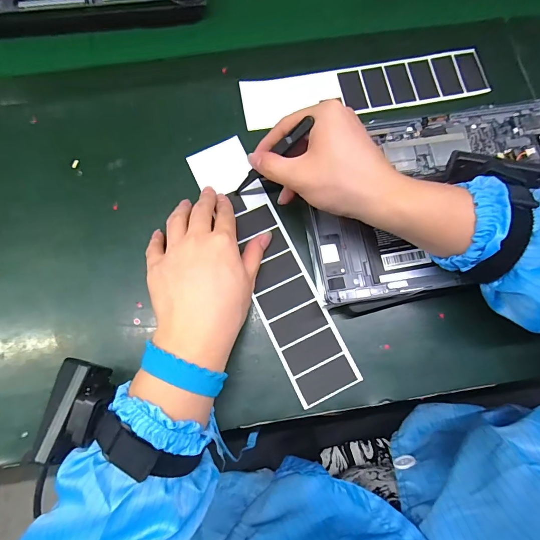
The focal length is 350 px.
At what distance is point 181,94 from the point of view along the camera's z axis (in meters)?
0.379

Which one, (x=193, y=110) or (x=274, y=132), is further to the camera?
(x=193, y=110)

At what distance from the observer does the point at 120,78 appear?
0.387m

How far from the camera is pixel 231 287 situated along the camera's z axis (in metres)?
0.268

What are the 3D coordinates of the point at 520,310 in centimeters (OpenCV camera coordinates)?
(19.0, 3.1, 26.4)

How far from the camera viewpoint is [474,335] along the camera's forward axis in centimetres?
32.7

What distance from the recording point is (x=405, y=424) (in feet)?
1.252

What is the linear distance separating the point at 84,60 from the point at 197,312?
0.345 m

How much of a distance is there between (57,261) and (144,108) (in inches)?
7.27

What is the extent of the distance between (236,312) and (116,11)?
383mm

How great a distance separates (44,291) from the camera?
12.67 inches

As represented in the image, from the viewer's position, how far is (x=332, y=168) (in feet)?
0.836

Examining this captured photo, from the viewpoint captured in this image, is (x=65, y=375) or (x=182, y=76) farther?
(x=182, y=76)

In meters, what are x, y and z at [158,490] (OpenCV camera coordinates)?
(-0.076, 0.150, 0.237)

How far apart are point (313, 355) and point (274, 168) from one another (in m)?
0.165

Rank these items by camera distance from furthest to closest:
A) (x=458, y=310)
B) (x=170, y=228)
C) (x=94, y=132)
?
(x=94, y=132)
(x=458, y=310)
(x=170, y=228)

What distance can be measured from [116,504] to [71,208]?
26.1cm

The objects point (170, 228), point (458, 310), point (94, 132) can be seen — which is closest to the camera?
point (170, 228)

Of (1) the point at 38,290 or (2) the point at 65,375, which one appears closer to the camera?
(2) the point at 65,375

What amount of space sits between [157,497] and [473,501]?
20.0cm

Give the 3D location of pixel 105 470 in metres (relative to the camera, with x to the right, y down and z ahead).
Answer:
(-0.111, 0.135, 0.235)

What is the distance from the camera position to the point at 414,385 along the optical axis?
308 millimetres

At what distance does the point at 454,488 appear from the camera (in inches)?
8.93
